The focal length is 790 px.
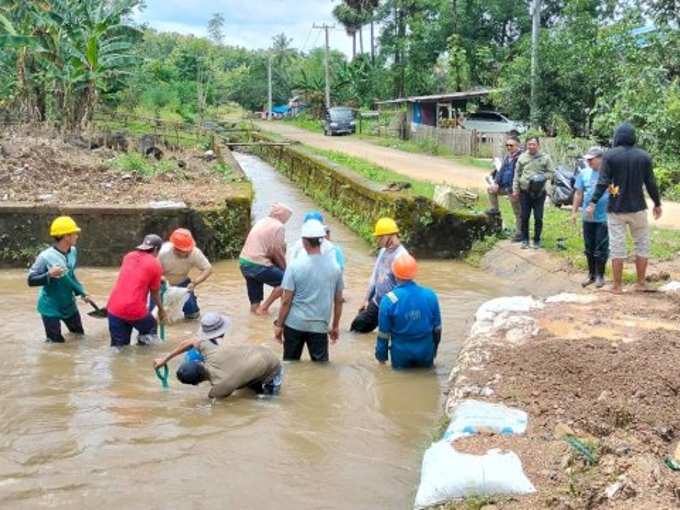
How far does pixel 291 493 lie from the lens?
15.2ft

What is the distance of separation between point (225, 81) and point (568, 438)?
7492 centimetres

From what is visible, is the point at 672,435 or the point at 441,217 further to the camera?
the point at 441,217

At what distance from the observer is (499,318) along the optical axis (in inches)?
275

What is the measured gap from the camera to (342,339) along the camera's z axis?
8.22 metres

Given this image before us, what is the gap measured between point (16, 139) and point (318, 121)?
40.3 m

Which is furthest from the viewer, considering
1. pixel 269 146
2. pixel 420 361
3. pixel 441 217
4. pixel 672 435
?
pixel 269 146

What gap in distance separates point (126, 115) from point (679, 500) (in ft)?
113

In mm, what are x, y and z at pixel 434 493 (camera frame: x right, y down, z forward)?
(468, 1184, 3903)

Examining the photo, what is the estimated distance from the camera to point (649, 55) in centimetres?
2079

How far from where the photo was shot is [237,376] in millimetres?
6033

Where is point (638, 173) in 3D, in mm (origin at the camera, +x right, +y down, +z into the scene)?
(2872, -784, 7544)

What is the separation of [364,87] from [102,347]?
4911 centimetres

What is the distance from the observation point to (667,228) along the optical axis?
12153 mm

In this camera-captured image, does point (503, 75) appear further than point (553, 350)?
Yes

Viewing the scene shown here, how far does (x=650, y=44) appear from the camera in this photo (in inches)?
833

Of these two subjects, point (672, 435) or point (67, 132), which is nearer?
point (672, 435)

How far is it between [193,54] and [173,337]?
2388 inches

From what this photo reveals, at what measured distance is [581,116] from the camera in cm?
2640

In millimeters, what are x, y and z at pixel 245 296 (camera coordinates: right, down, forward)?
(-1227, 545, 10295)

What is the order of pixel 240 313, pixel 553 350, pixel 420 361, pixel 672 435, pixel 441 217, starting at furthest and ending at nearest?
pixel 441 217, pixel 240 313, pixel 420 361, pixel 553 350, pixel 672 435

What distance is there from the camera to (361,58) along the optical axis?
55.7m

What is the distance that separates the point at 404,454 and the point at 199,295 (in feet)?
18.3
